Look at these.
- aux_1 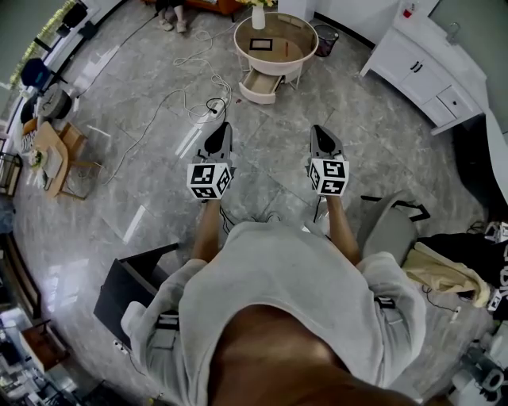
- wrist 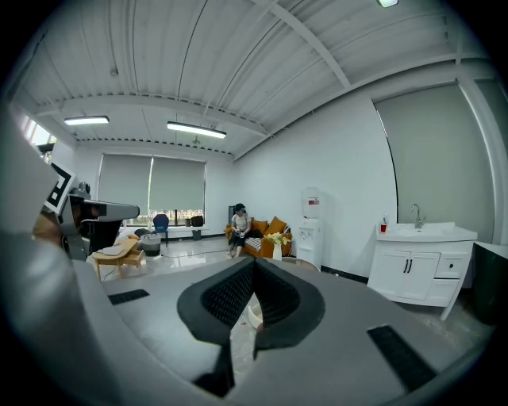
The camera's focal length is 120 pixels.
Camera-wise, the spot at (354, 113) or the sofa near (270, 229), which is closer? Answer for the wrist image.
The spot at (354, 113).
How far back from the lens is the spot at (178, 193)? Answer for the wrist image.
3.35 m.
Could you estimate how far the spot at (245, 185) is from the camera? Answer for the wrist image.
3.68 m.
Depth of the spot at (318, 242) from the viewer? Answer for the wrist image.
1.53 m.
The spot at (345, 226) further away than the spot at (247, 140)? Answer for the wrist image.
No.
